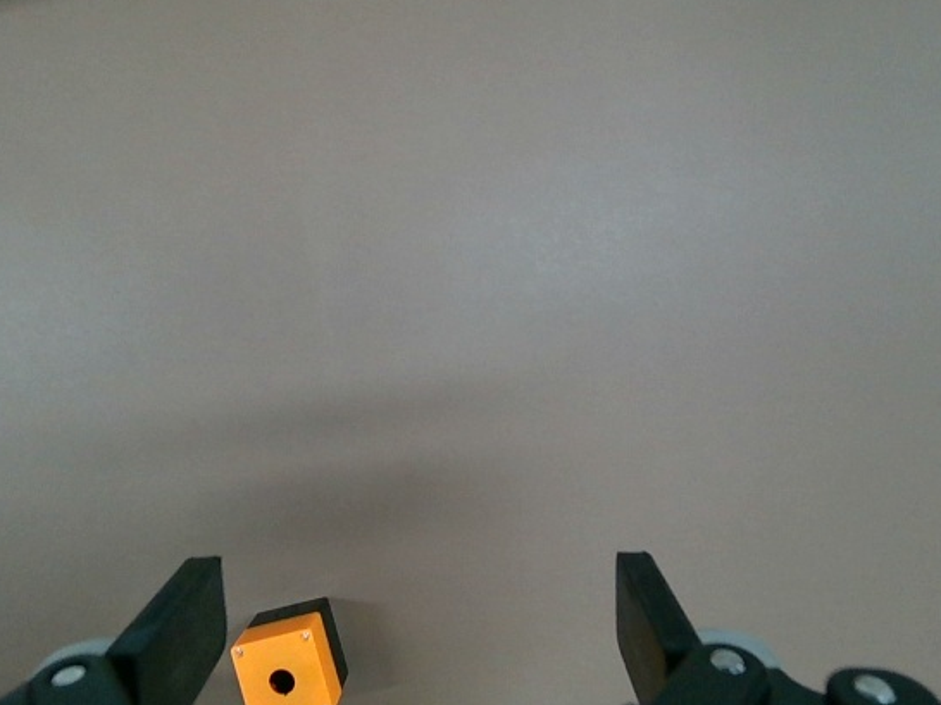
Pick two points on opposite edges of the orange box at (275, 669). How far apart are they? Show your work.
Actual span ≈ 9.1 cm
Edges: (239, 679), (342, 653)
Span in the image = sqrt((342 - 239)^2 + (679 - 653)^2) = 106 px
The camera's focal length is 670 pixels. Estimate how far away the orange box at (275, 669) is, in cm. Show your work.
Distance = focal length * actual span / span in the image = 670 * 9.1 / 106 = 57.5 cm
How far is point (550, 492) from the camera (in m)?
0.61
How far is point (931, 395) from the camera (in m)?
0.59
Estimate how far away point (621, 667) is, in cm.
61.5
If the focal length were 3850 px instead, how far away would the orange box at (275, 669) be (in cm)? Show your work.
Distance = focal length * actual span / span in the image = 3850 * 9.1 / 106 = 330.5 cm
